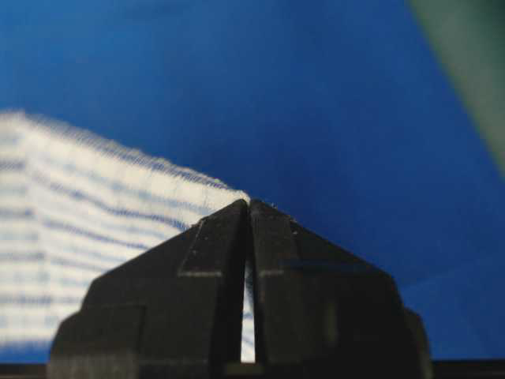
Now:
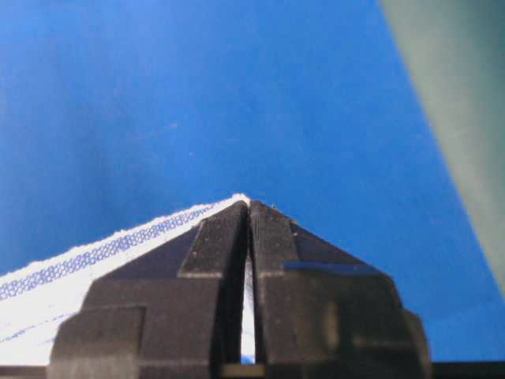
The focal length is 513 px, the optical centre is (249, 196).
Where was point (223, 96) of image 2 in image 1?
[275, 87]
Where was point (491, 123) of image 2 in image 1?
out of view
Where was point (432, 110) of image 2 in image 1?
[458, 86]
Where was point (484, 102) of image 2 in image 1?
[502, 75]
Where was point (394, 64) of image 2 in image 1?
[419, 52]
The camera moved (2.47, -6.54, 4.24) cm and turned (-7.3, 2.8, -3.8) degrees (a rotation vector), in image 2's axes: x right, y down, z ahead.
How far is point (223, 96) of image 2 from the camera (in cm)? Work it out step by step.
In image 1: (275, 87)
Lens distortion: small
With the camera's turn undone = (275, 87) rotated by (7.3, -2.8, 3.8) degrees = (260, 18)
Shift in y = 18 - 96 = -78 px
Pixels from centre = 18 - 196 = -178 px
Depth = (focal length × move down - pixels from centre × move ahead) / shift = (513 × (-6.54) - (-178) × 4.24) / (-78) = (-3355.02 - (-754.72)) / (-78) = -2600.3 / (-78) = 33.3 cm
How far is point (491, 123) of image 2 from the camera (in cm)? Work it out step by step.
In image 1: out of view, so can't triangulate
Depth ≈ 33.6 cm
